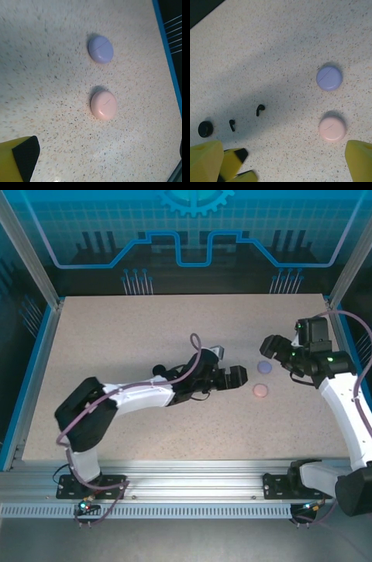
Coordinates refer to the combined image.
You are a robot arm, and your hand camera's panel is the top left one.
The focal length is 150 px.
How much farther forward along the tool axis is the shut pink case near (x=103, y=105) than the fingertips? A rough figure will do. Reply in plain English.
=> To be level with the shut pink case near (x=103, y=105), the gripper must still advance 13 cm.
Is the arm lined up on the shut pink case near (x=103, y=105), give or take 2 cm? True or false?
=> False
